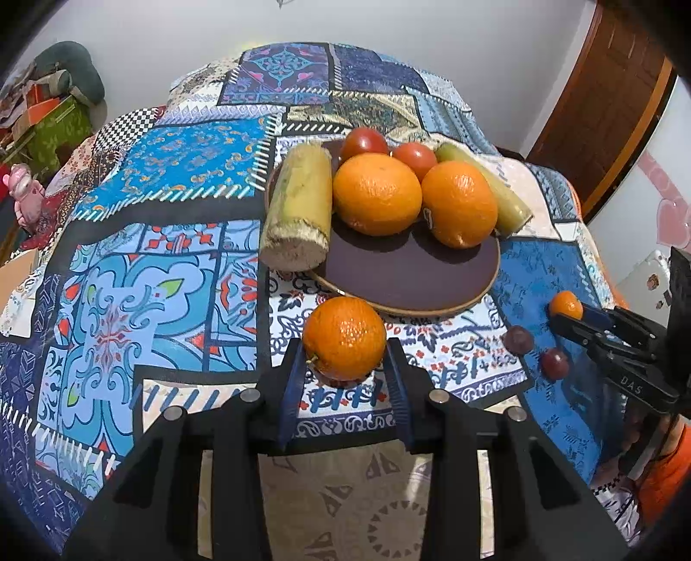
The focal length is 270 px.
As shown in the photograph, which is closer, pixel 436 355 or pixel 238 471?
pixel 238 471

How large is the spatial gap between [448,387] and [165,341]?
155 millimetres

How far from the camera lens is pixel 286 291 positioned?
154mm

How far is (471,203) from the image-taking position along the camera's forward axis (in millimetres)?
161

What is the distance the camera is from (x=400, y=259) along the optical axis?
0.615ft

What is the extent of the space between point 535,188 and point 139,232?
43.3 centimetres

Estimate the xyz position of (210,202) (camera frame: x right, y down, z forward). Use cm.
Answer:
(-10.7, -6.0, 18.3)

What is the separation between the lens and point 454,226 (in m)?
0.169

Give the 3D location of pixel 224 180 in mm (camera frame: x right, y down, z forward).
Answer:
(-105, -84, 199)

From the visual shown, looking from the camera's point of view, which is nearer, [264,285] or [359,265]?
[264,285]

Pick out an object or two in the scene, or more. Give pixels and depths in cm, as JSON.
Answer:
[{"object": "patchwork cloth", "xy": [172, 258], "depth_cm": 14.9}]

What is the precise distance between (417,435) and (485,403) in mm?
93

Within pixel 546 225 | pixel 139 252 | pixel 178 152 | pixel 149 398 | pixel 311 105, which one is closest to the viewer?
pixel 149 398

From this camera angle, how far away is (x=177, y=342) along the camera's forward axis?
0.374 ft

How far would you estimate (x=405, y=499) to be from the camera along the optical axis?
0.087 m

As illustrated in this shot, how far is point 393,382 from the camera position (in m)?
0.094

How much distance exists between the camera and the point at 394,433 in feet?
0.366

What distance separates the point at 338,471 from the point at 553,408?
161 mm
